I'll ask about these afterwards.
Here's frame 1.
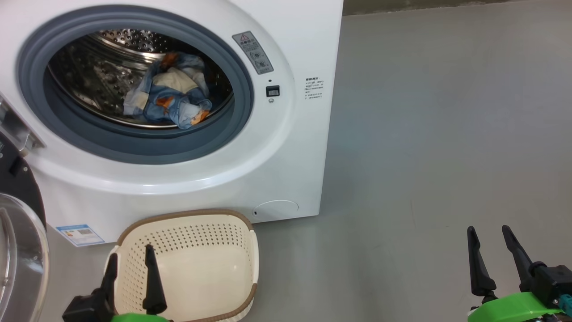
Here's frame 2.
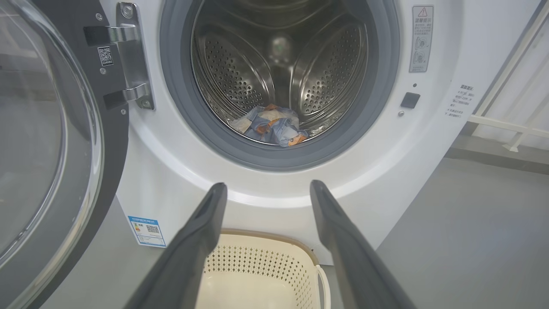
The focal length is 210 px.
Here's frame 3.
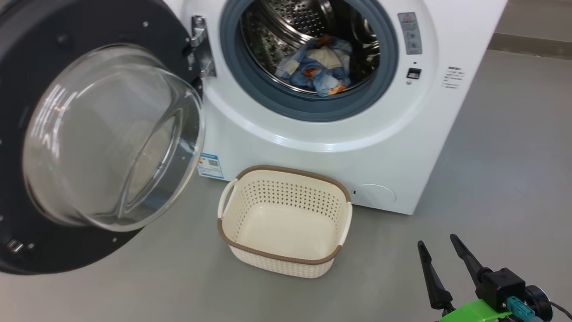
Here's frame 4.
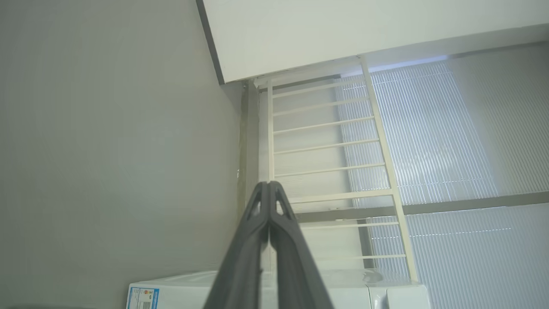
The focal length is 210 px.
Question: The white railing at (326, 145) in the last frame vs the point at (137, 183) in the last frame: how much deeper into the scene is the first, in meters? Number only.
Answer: 0.64

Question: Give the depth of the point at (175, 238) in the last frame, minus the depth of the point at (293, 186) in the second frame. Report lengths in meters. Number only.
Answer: 0.37

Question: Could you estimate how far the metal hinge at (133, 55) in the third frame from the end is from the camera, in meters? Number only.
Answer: 0.26

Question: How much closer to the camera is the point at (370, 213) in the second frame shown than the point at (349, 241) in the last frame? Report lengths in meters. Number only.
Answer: 0.73

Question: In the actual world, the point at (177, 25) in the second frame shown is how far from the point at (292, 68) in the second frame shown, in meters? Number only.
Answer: 0.39

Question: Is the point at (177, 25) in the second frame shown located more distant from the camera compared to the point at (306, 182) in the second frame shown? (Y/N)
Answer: N

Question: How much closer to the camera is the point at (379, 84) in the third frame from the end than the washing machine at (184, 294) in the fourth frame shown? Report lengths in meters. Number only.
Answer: 0.25

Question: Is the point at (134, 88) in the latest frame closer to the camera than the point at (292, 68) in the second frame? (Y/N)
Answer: N

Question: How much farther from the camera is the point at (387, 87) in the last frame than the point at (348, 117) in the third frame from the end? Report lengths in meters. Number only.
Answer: 1.07

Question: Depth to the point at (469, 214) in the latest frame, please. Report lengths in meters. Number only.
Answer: 1.07

